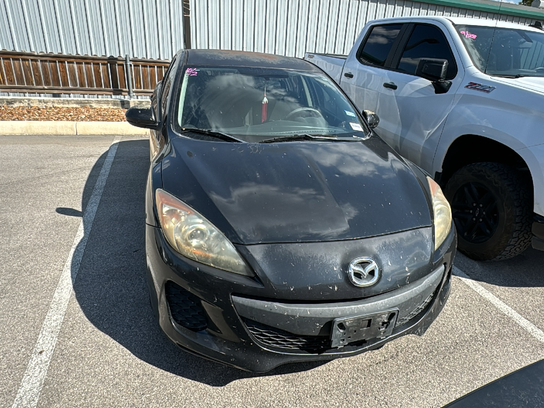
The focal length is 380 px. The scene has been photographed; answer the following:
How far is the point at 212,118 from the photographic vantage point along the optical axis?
2875 millimetres

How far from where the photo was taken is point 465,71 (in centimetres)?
333

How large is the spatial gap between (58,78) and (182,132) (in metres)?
8.40

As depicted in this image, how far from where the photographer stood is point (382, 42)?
4.62m

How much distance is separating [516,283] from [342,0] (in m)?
9.90

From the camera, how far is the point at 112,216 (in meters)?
3.94

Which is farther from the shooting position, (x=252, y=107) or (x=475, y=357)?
(x=252, y=107)

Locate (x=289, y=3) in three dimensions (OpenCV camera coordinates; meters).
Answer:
(0.50, -5.46, 10.41)

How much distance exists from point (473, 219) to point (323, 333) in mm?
2144

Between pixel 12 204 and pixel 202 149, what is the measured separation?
281cm

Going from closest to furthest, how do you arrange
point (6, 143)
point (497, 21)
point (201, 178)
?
point (201, 178) < point (497, 21) < point (6, 143)

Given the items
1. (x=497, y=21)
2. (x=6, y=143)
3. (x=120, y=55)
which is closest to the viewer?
(x=497, y=21)

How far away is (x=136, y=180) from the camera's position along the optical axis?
495 cm

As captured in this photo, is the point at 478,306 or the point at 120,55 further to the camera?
the point at 120,55

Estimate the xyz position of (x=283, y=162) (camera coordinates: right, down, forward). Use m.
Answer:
(0.08, -0.25, 2.37)

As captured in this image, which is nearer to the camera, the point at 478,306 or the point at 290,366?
the point at 290,366

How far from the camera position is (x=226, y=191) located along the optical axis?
2072mm

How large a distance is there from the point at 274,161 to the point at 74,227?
2332mm

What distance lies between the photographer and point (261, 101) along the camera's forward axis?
122 inches

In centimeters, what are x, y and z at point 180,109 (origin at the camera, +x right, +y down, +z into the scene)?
(-68, -71, 293)

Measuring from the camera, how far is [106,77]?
31.9 feet

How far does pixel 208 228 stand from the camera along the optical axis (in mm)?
1864

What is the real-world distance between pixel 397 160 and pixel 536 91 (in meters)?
1.22
